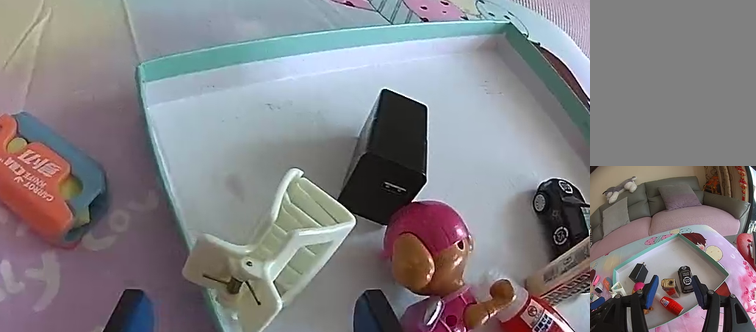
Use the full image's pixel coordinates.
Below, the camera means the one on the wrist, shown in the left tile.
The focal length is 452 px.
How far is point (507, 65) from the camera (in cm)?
31.1
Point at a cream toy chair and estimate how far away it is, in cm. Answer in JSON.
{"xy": [275, 251], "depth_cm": 14.3}
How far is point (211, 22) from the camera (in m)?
0.28
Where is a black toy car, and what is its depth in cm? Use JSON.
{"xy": [560, 208], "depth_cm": 21.6}
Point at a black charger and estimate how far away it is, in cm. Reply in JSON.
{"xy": [388, 157], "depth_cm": 18.4}
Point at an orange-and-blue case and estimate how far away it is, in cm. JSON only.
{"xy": [37, 179], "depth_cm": 18.0}
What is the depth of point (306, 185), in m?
0.16
